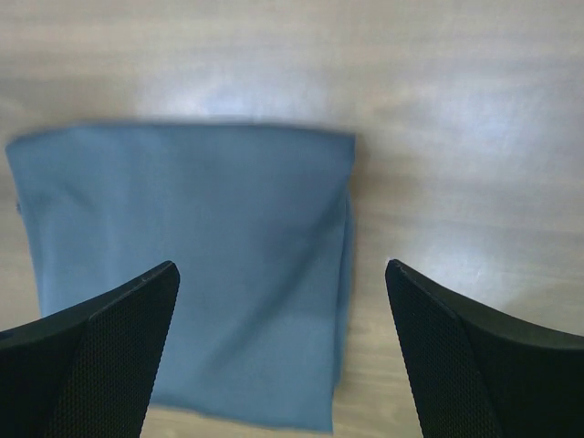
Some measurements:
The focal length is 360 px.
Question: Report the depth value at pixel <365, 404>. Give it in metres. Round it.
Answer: 0.26 m, roughly.

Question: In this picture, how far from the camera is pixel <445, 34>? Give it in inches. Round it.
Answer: Approximately 7 in.

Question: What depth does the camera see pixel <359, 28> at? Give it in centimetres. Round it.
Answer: I'd say 20 cm.

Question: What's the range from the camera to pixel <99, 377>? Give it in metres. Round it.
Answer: 0.09 m or so.

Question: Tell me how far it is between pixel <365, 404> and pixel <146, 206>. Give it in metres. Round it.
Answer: Around 0.21 m, point to point.

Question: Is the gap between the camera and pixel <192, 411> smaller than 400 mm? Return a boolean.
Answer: true

